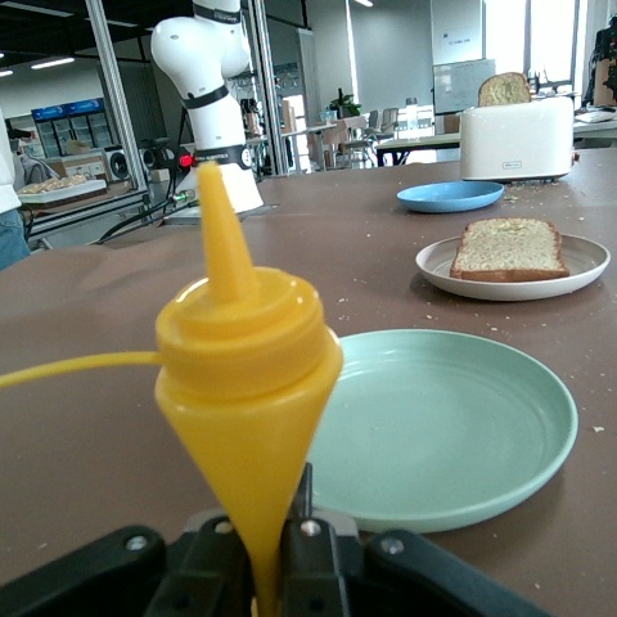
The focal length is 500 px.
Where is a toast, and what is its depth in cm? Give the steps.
Pixel: (499, 250)
Opposite edges: (458, 250), (561, 250)
Size in the image = 561 − 458 = 103 px
Physical size ≈ 10.6 cm
Distance from the camera = focal length × physical size ÷ size in the image = 500 × 10.6 ÷ 103 = 51.5 cm
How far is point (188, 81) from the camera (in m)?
0.99
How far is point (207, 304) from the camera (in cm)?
10.5
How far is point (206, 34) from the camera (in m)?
0.97
